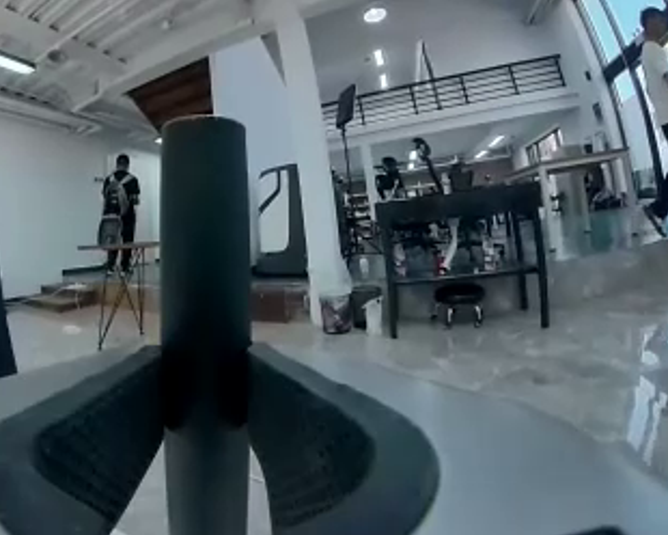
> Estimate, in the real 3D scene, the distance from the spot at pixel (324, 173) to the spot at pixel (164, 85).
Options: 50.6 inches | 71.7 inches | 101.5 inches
101.5 inches
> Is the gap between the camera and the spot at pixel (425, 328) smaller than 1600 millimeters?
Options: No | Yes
No
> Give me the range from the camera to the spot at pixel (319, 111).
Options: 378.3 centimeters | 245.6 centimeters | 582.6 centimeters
245.6 centimeters
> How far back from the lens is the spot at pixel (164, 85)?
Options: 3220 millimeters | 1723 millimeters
3220 millimeters
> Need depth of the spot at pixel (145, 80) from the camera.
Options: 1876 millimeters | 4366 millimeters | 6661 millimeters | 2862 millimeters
2862 millimeters
